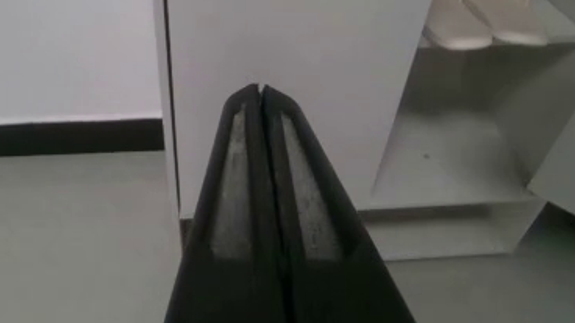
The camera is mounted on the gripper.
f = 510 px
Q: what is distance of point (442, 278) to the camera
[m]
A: 0.700 m
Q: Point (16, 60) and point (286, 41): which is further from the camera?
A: Point (16, 60)
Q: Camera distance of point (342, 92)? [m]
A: 0.464 m
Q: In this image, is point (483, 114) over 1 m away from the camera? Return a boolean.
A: False
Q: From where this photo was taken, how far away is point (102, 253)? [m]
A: 0.654 m
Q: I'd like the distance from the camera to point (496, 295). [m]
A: 0.694 m
